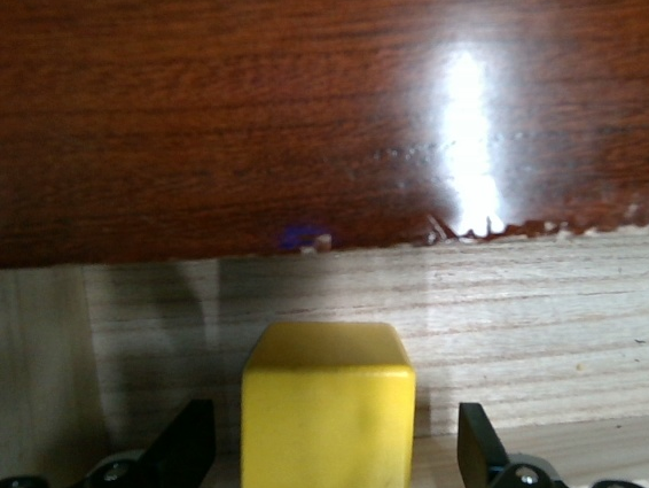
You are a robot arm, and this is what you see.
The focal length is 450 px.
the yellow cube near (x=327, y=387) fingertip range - 4.5 centimetres
